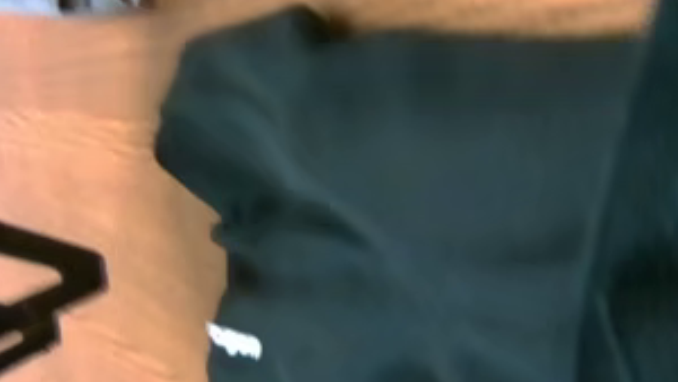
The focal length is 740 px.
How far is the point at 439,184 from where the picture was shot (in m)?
0.200

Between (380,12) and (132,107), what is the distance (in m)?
0.236

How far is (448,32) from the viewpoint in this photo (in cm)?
22.4

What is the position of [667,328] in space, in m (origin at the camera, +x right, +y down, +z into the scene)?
(0.075, 0.031, 0.156)

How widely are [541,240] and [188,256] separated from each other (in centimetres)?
27.9

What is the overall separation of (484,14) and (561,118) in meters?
0.053

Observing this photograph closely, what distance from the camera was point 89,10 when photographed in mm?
403

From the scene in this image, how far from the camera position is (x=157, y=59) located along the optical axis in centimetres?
40.9

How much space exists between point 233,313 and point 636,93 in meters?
0.209

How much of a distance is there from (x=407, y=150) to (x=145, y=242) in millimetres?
301

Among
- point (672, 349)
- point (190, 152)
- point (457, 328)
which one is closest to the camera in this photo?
point (672, 349)

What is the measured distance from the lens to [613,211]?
16.1 centimetres

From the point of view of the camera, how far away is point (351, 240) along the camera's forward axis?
0.251m

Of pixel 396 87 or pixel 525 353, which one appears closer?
pixel 525 353

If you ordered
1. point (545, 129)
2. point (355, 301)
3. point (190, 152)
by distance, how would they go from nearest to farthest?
point (545, 129) → point (355, 301) → point (190, 152)

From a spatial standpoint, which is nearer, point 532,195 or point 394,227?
point 532,195

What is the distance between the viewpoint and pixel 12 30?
624mm

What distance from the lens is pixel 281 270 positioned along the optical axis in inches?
11.54

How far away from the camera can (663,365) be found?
0.512 ft

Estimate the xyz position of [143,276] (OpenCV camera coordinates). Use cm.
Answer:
(-12.0, 5.5, 48.9)

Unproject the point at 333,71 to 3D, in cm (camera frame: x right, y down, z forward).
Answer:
(-0.1, -3.8, 24.0)

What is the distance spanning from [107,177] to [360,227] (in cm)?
31.5

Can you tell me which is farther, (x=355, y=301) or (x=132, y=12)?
(x=132, y=12)
